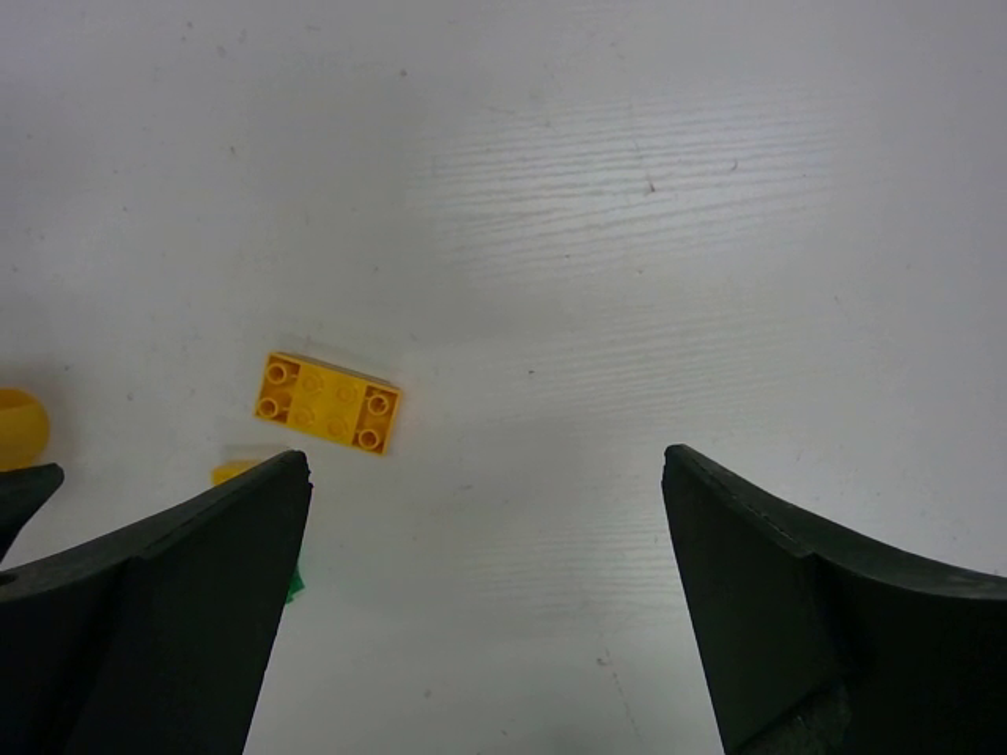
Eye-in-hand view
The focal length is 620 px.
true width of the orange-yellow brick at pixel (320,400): 3.2 centimetres
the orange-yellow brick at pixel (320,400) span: 6.2 centimetres
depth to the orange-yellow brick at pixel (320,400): 27.9 centimetres
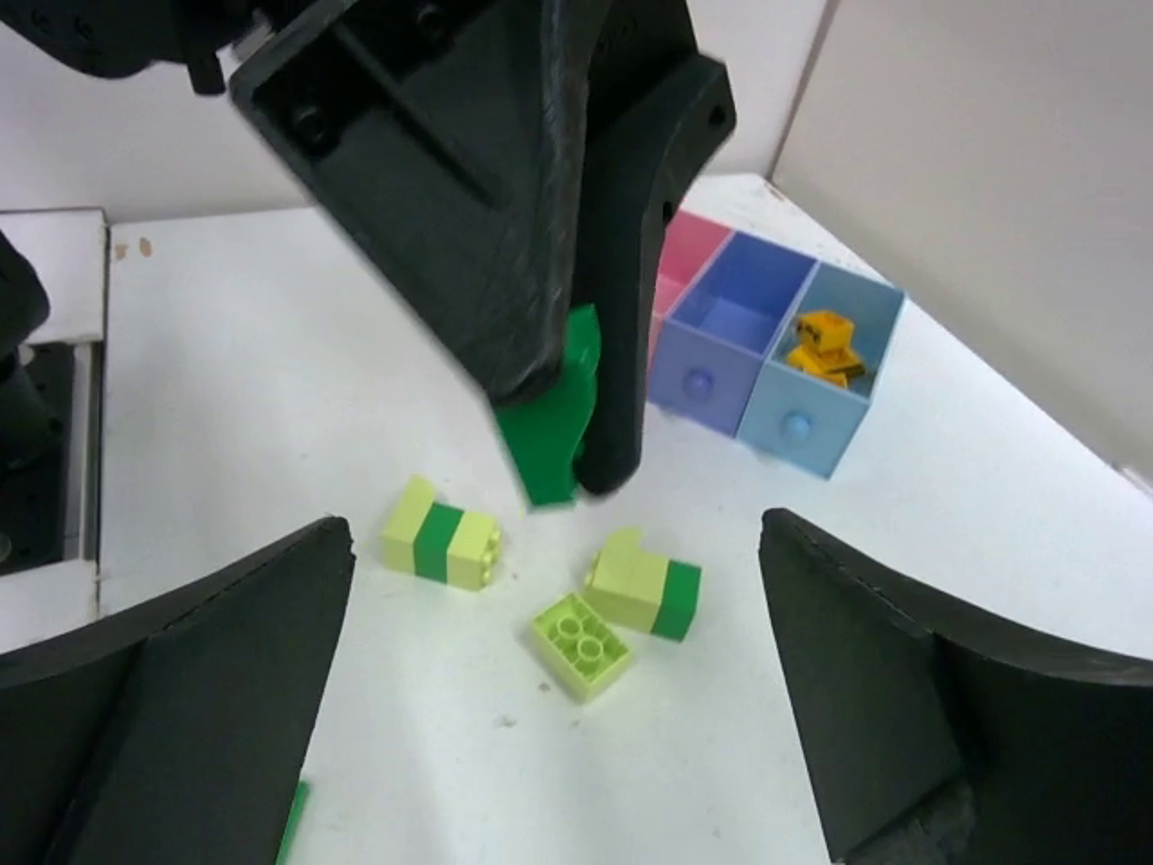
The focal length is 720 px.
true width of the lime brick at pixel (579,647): 5.0 centimetres
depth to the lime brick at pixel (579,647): 36.7 centimetres
